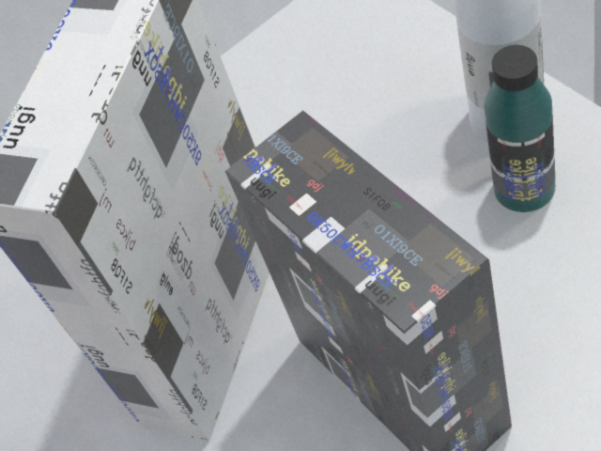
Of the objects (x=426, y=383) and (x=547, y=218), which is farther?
(x=547, y=218)

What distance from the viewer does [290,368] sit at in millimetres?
805

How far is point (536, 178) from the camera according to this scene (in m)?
0.807

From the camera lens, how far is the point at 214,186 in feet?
2.423

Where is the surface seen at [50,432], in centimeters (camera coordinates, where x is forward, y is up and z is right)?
(81.7, -15.2, -18.4)

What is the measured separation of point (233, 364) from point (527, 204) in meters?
0.249

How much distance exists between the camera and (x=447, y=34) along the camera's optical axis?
3.143 ft

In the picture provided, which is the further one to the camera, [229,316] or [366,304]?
[229,316]

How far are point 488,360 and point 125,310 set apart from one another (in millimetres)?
214

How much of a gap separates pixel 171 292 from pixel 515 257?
269 mm

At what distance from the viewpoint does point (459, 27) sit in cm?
79.9

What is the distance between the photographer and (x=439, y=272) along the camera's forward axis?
57.8 centimetres

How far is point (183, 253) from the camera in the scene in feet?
2.316

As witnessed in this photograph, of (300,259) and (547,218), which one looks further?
(547,218)

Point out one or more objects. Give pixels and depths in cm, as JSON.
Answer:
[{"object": "bottle", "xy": [520, 132], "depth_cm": 76.1}]

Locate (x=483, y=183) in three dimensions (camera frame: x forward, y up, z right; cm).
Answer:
(86.2, 3.2, 14.2)

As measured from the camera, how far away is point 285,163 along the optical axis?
0.641 metres

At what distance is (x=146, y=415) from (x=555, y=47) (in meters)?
1.498
